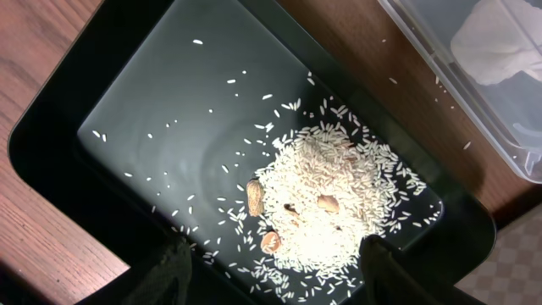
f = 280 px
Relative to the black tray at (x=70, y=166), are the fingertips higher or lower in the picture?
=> lower
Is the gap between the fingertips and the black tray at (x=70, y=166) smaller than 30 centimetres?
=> yes
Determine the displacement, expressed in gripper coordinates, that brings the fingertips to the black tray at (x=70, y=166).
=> 15.1 centimetres to the left, 2.6 centimetres down, 10.7 centimetres forward
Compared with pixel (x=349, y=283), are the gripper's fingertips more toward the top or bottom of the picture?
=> top
